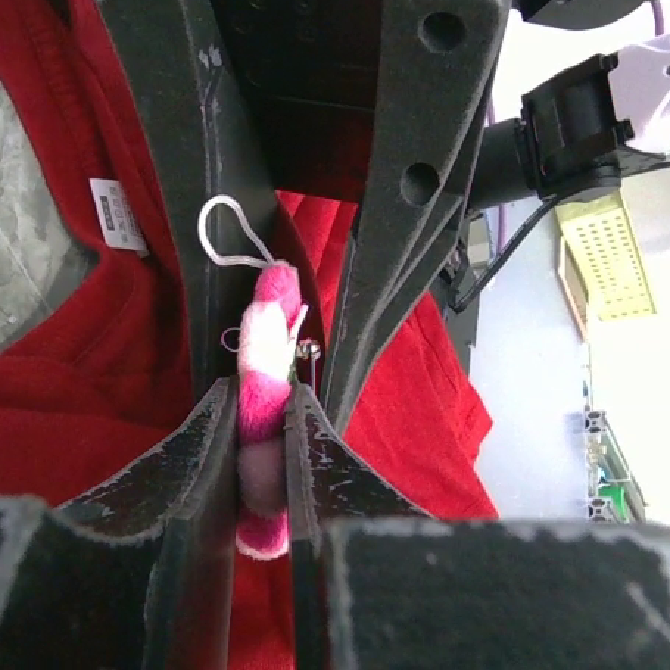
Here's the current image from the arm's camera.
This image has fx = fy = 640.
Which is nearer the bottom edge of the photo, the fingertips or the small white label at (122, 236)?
The fingertips are closer to the bottom edge than the small white label at (122, 236).
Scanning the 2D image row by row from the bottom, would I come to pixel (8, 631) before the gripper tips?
Yes.
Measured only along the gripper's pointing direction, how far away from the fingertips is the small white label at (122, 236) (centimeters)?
The fingertips would draw even with the small white label at (122, 236) after a forward move of 7.8 centimeters.
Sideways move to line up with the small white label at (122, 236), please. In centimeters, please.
The off-center distance of the small white label at (122, 236) from the gripper centerline is 5.3 centimeters left.
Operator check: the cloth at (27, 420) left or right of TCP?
Relative to the gripper, the cloth at (27, 420) is on the left.
